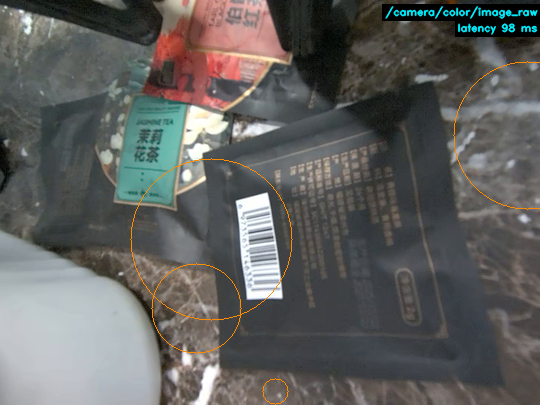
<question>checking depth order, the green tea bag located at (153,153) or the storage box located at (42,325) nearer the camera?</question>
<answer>The storage box is the nearer one.</answer>
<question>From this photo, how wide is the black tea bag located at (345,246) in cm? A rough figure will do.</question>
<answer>Somewhere near 9 cm.</answer>
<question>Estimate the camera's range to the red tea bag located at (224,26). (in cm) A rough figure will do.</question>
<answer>It's roughly 10 cm from the lens.</answer>
